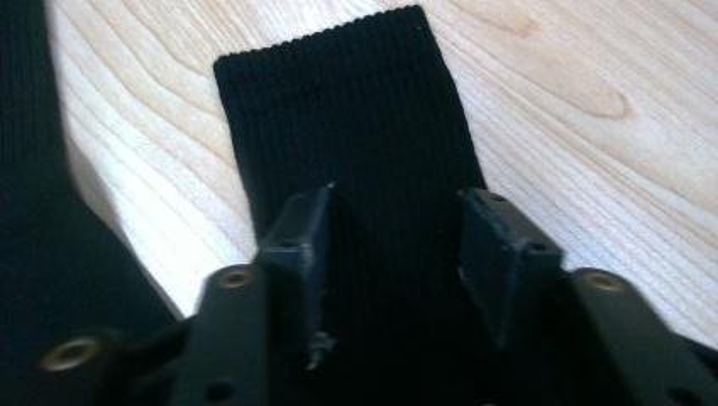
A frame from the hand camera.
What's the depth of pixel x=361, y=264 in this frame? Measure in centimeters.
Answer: 9.3 centimeters
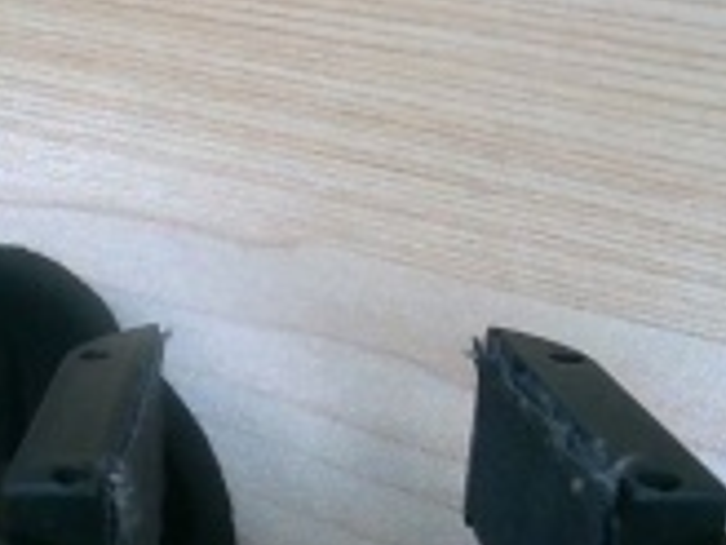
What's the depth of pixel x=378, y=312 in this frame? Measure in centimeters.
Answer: 16.1 centimeters
